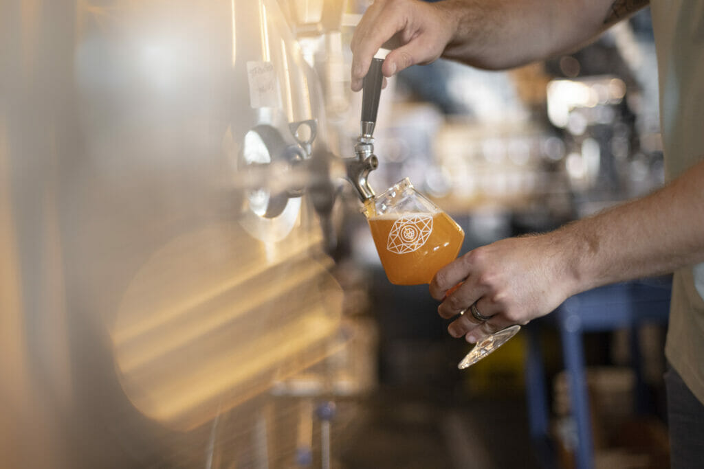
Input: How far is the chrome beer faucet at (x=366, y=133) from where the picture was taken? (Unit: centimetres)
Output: Approx. 77.7 centimetres
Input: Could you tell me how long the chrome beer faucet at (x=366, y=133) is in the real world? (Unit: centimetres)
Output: Approx. 13.8 centimetres
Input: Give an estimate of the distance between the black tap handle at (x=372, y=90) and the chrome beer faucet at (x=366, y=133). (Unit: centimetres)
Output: Approx. 4.3 centimetres
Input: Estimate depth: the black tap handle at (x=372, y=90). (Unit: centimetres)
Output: Approx. 78.7 centimetres
